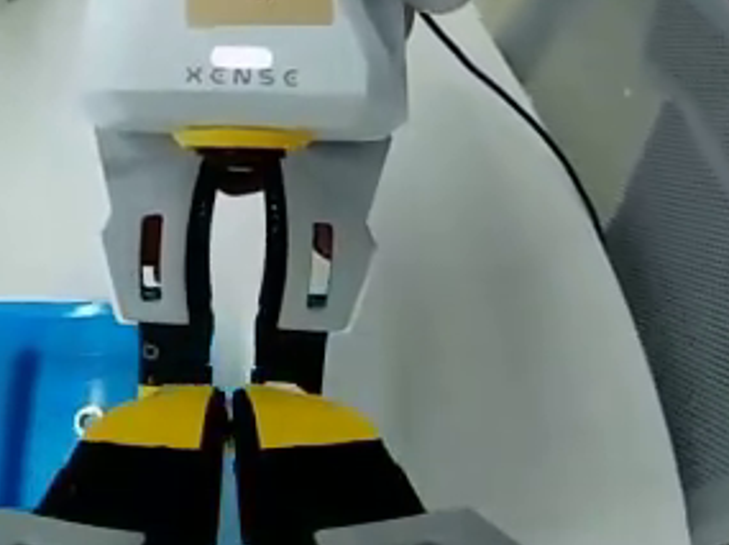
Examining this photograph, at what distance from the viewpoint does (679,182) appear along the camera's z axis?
331mm

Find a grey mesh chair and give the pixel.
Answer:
[702, 221]

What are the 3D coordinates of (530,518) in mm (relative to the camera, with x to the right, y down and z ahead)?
(93, 131, 256)

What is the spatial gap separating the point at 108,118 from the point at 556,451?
27.4cm

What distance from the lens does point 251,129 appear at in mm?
93

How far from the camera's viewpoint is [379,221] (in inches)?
13.41

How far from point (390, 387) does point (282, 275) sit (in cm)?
14.4

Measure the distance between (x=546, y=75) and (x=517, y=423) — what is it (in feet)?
0.921

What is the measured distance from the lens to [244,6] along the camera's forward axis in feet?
0.265

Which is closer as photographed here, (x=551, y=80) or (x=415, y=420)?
(x=415, y=420)

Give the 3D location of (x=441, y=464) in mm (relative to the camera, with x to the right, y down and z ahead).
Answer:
(43, 100, 269)

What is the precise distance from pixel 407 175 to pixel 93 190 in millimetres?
216

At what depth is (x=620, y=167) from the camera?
1.238ft

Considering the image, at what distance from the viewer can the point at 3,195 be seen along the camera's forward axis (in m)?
0.322

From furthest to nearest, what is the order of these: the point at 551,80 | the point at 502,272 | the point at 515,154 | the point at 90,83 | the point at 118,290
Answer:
the point at 551,80 > the point at 515,154 > the point at 502,272 > the point at 118,290 > the point at 90,83

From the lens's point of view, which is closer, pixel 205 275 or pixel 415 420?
pixel 205 275

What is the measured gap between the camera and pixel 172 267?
15.6cm

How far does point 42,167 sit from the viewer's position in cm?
33.9
